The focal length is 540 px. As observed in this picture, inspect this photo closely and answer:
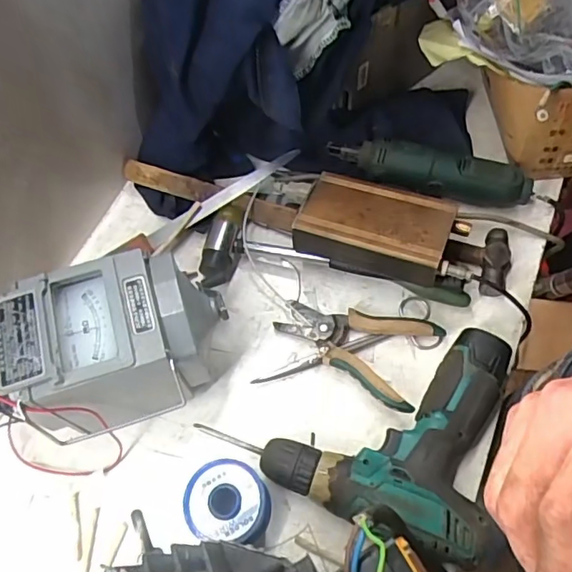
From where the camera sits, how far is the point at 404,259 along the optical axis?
1.619 ft

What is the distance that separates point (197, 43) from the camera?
480mm

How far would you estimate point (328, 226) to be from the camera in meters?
0.515

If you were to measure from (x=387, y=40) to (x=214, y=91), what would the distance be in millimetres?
201

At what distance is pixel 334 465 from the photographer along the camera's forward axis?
445mm

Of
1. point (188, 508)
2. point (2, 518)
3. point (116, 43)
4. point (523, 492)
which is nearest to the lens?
point (523, 492)

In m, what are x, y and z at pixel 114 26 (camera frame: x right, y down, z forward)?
(-0.173, -0.262, 0.540)

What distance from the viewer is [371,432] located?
0.502 metres

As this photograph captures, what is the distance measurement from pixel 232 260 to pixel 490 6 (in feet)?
1.136

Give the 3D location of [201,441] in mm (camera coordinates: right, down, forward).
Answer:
(-80, 147, 508)

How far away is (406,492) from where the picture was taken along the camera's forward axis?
1.404ft

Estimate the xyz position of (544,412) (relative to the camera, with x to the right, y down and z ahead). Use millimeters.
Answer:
(105, 52, 218)

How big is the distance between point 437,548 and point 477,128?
0.477 meters

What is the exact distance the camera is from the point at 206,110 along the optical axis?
0.544 meters

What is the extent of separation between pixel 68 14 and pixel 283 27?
190 millimetres

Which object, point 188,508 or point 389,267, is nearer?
point 188,508

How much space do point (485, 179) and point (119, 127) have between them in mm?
397

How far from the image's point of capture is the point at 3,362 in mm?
401

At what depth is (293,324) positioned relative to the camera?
54.1 cm

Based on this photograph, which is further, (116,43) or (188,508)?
(116,43)

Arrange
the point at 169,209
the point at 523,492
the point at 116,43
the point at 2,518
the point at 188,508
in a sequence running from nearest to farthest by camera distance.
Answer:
the point at 523,492 → the point at 188,508 → the point at 2,518 → the point at 116,43 → the point at 169,209

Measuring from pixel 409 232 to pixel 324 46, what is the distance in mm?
189
